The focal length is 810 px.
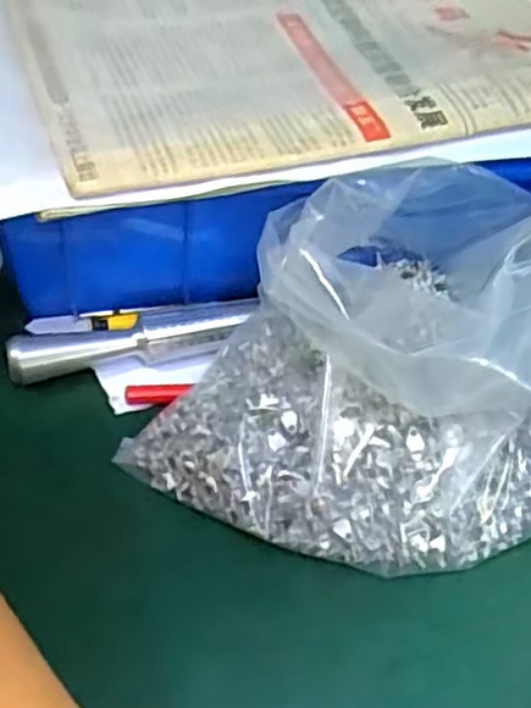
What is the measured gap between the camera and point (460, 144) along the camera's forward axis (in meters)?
0.365

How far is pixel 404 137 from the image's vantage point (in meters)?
0.357

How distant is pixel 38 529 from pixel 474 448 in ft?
0.604

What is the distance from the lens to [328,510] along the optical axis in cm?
32.8

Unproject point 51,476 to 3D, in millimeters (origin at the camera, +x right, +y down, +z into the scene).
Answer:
(-92, 53, 354)

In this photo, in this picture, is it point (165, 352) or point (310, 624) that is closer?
point (310, 624)

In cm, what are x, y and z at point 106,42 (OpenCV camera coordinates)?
(-7.3, -14.4, 38.1)

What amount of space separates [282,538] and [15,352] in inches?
5.66

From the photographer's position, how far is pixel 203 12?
413mm

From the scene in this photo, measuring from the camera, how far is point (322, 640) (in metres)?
0.308

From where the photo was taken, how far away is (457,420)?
332 millimetres

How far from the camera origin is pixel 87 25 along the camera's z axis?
1.284ft

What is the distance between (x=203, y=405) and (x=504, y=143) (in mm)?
183

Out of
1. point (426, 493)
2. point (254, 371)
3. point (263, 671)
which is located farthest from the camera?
point (254, 371)

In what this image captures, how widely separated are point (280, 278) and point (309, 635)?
138mm

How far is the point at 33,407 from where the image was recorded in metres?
0.373

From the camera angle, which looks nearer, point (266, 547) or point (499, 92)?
point (266, 547)

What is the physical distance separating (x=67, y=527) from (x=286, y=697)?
115 mm

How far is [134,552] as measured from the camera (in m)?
0.336

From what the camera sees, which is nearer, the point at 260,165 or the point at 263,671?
the point at 263,671

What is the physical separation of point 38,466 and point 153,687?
0.109 m

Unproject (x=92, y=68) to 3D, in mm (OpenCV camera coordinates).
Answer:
(-77, -127, 367)

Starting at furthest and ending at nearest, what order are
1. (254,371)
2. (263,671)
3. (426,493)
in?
(254,371) → (426,493) → (263,671)
